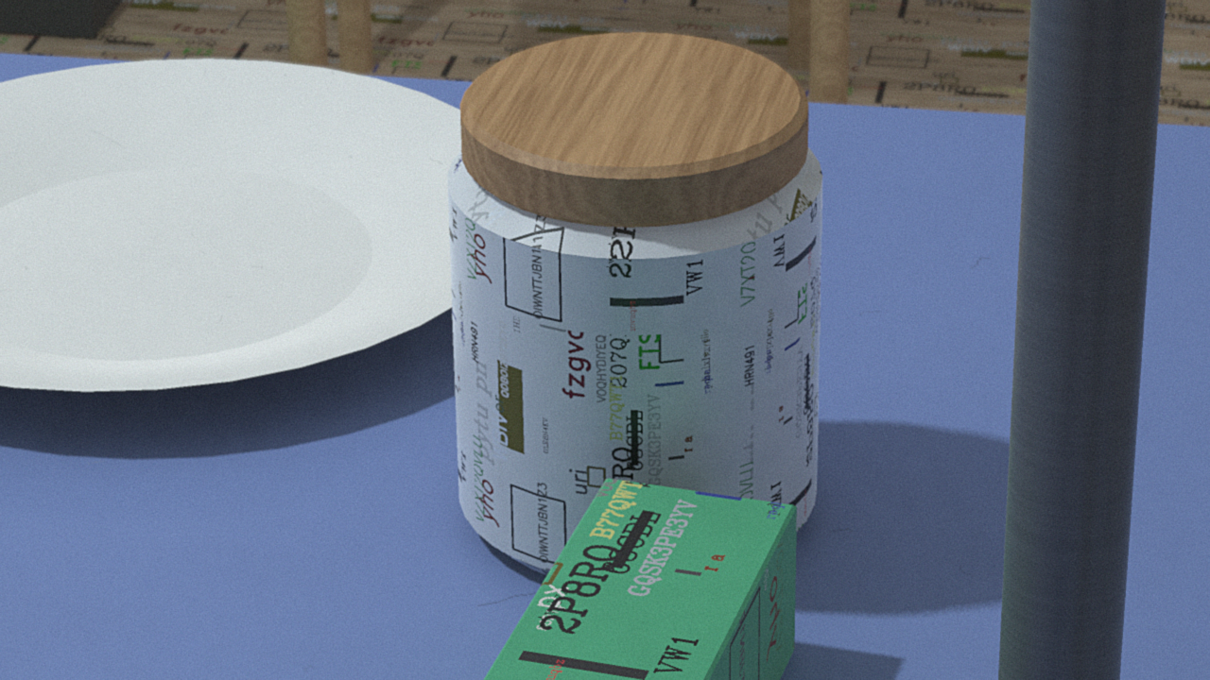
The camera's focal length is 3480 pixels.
Depth of the surface at (878, 146) from the viewer (cm)? Number only.
Answer: 104.1
The surface at (748, 580) vs the plate at pixel (215, 220), which is nearer the lens?
Answer: surface at (748, 580)
Find the depth of the surface at (1121, 371). [cm] Number only.
Answer: 60.4
How far off is the jar at pixel (632, 282) from whoever took this picture (cm)? Number only.
Answer: 77.7
In this image, is the surface at (189, 318) over 60 centimetres away from the camera?
Answer: yep
Tell me the distance from the viewpoint to the surface at (441, 381). [cm] Number only.
Answer: 91.5
The surface at (573, 42) is how far from the camera (cm)? Number only.
Answer: 83.2
What's the depth of the surface at (60, 396) in this frame (cm)? Number only.
Answer: 91.0
